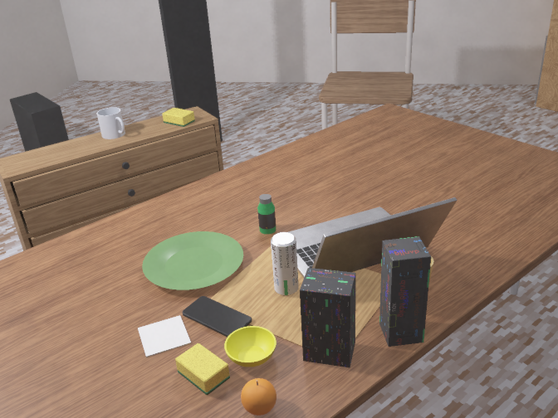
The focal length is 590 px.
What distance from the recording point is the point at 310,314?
40.68 inches

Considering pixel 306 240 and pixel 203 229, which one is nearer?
pixel 306 240

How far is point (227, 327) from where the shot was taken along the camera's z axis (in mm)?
1177

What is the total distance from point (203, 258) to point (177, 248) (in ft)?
0.265

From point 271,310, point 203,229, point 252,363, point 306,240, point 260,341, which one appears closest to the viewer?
point 252,363

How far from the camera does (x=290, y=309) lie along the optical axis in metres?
1.225

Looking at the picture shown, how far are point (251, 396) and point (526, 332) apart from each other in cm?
136.3

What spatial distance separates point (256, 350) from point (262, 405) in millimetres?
168

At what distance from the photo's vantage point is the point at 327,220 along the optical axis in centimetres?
153.0

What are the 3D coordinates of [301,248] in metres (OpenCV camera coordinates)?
(0.052, 0.094, 1.397)

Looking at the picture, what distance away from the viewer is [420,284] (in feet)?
3.447

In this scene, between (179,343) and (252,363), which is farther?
(179,343)

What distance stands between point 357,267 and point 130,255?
1.825 ft

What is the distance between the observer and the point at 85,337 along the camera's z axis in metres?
1.190

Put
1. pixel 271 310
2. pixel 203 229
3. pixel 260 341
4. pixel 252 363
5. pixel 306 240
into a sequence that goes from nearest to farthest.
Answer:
pixel 252 363
pixel 260 341
pixel 271 310
pixel 306 240
pixel 203 229

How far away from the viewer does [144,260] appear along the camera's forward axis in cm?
138.1

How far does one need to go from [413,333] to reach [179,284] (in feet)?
1.697

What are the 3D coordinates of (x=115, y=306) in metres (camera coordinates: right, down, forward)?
(-0.355, 0.212, 1.270)

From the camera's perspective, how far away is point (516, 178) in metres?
1.665

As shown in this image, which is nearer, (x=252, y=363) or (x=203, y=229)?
(x=252, y=363)

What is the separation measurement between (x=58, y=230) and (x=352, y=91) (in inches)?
59.54

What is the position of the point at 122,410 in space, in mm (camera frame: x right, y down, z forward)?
(-274, 352, 1021)

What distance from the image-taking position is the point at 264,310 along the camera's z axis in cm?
122.8
